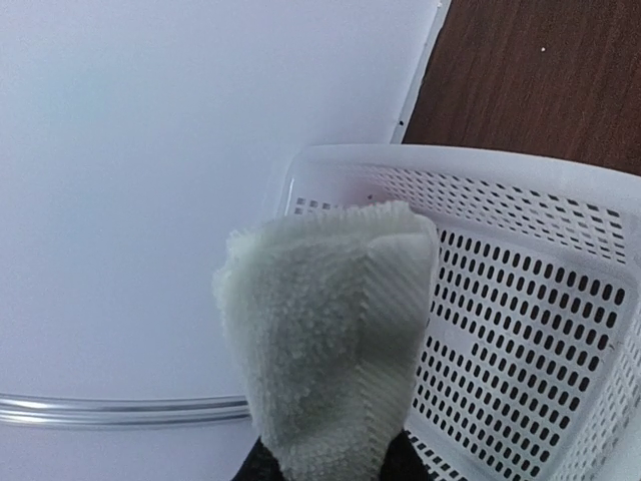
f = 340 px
the point at column 547, row 318 depth from viewpoint: 20.4 centimetres.
3D dist the point at column 44, row 205 to the point at column 347, row 265: 32.9 centimetres.
estimated 3D distance, the point at column 292, row 260 to the point at column 518, row 245: 21.9 centimetres.
the point at column 420, row 167 compared to the point at column 518, row 245, nearer: The point at column 420, row 167.
lens-to-point at column 593, row 359 distance: 16.8 centimetres.
the point at column 44, row 205 distance to camera: 24.0 centimetres.
